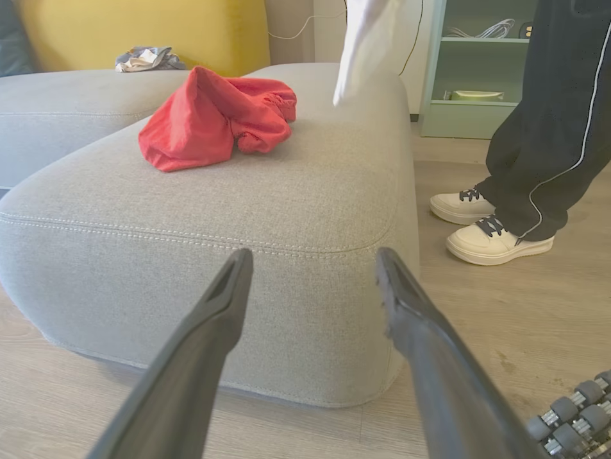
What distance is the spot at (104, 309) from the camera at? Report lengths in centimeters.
39.0 centimetres.

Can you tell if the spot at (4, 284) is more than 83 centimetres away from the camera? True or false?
False.

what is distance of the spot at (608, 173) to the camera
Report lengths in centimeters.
114.5 centimetres.

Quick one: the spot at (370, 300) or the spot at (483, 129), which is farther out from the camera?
The spot at (483, 129).

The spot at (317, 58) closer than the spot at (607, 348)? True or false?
False.

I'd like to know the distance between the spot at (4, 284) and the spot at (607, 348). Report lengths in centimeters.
99.9 centimetres.

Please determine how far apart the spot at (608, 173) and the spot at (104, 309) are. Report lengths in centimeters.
165.9 centimetres.

